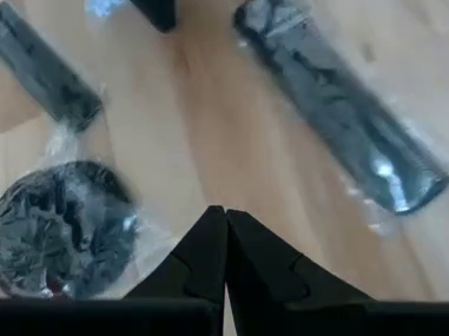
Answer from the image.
The disc is located 0.126 m from the end effector's fingertips.
The slim black stick is located 0.189 m from the end effector's fingertips.
